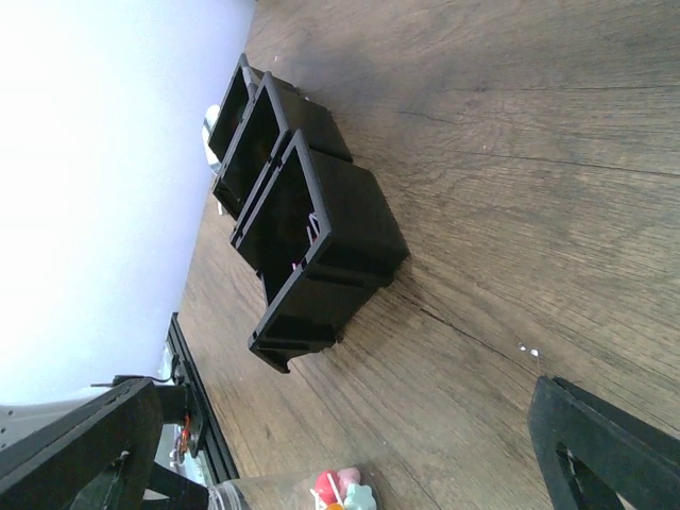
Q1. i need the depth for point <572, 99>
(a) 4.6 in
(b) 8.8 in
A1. (b) 8.8 in

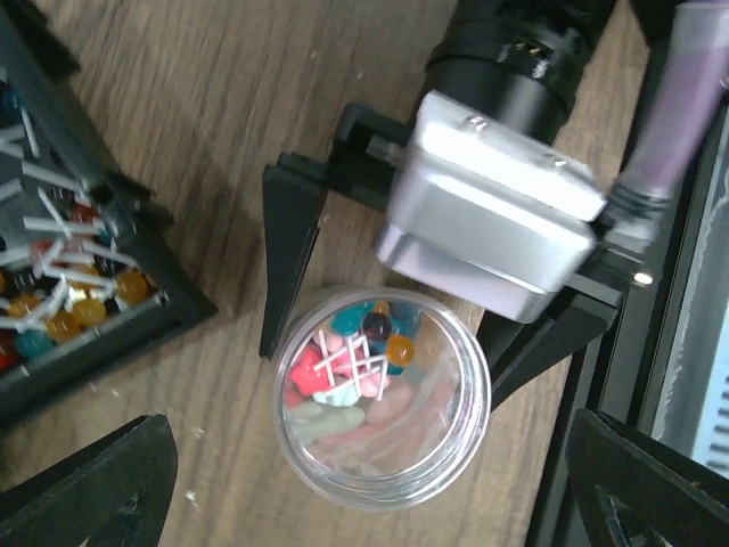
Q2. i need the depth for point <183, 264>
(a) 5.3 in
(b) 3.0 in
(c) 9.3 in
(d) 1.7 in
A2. (c) 9.3 in

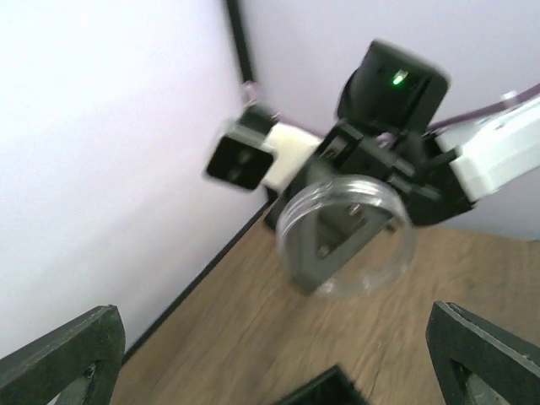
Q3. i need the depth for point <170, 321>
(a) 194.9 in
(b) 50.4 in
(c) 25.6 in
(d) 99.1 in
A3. (c) 25.6 in

